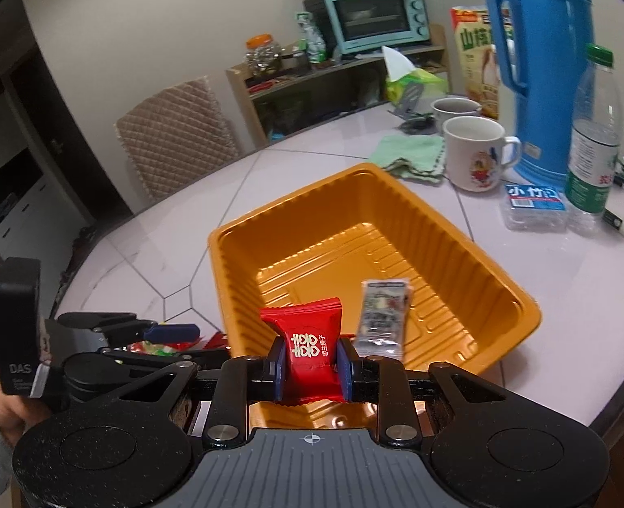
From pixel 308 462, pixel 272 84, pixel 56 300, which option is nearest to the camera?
pixel 308 462

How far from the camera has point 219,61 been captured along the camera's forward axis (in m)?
1.13

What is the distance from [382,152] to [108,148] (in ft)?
4.39

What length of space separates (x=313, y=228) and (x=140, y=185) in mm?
1342

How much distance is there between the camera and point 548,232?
0.29 meters

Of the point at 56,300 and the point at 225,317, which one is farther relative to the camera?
the point at 56,300

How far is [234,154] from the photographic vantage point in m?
1.18

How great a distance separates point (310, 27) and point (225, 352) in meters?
1.31

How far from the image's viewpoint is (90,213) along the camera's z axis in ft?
8.52

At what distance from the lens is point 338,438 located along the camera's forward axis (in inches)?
2.12

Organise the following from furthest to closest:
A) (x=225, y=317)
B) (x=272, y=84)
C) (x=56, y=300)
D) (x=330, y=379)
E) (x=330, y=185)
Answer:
(x=56, y=300)
(x=272, y=84)
(x=330, y=185)
(x=225, y=317)
(x=330, y=379)

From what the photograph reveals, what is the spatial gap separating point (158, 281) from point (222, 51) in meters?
1.18

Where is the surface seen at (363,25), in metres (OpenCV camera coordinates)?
(0.209, -0.934, 0.973)

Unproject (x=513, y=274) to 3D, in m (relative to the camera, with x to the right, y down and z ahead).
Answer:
(0.211, 0.019, 0.268)

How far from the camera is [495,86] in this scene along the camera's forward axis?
1.467 feet

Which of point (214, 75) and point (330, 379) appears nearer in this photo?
point (330, 379)

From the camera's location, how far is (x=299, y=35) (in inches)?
45.11

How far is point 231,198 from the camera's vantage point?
1.759 feet

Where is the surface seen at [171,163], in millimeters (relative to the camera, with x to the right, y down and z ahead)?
(-578, -378, 1121)

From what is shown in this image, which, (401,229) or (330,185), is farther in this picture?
(330,185)

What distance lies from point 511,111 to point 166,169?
1193 millimetres

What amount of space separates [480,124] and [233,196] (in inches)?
16.78

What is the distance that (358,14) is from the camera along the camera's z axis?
37.40 inches
